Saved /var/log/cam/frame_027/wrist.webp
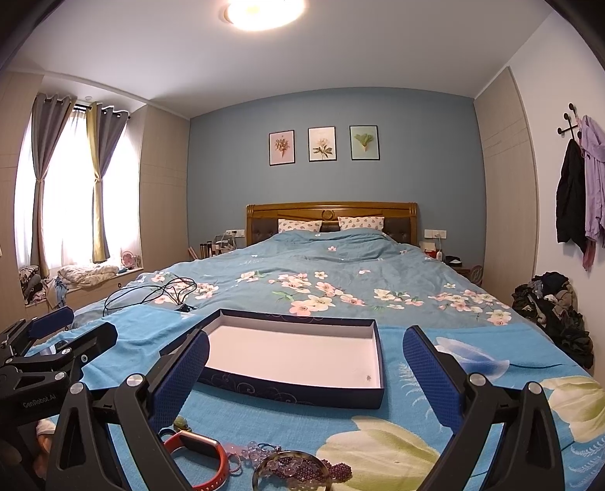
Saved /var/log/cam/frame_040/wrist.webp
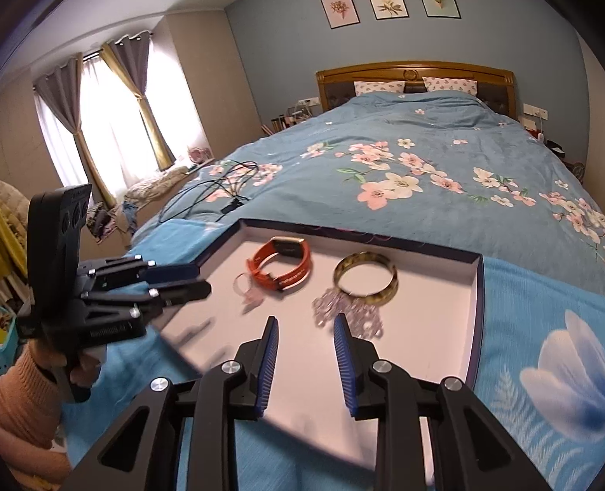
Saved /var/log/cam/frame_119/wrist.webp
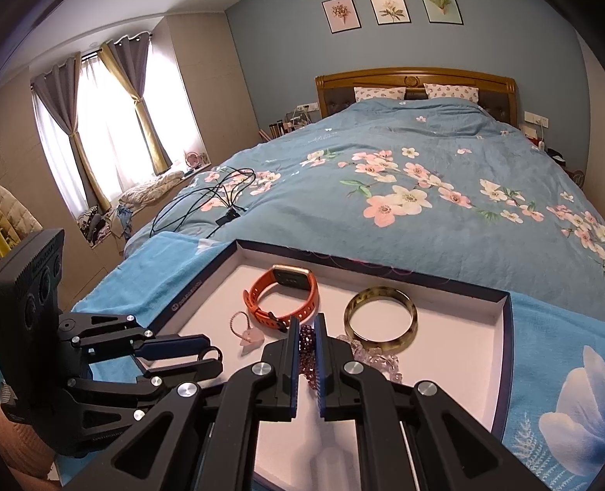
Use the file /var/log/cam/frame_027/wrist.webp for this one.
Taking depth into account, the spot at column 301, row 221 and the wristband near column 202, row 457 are 2.3 meters apart.
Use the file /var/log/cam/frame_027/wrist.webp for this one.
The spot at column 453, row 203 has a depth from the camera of 2.1 meters.
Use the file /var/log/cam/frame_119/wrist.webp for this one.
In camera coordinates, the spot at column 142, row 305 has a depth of 0.3 meters.
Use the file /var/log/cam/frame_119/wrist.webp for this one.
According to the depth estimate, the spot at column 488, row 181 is 0.5 meters from the camera.
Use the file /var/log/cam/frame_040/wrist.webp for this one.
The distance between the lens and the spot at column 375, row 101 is 1.5 meters.
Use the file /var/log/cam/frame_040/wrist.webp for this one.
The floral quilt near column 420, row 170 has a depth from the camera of 0.5 meters.
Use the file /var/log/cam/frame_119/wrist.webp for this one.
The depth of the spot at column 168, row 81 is 1.8 meters.
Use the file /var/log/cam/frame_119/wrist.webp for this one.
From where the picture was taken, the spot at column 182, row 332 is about 0.2 meters away.
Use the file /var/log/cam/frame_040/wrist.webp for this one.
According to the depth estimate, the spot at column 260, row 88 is 2.4 meters from the camera.
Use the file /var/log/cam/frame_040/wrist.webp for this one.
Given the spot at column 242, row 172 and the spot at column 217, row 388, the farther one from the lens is the spot at column 242, row 172.
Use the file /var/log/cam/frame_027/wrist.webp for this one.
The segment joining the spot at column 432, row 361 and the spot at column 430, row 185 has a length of 2.6 meters.
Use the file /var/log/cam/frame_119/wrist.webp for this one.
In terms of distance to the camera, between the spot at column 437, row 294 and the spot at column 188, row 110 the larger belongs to the spot at column 188, row 110.
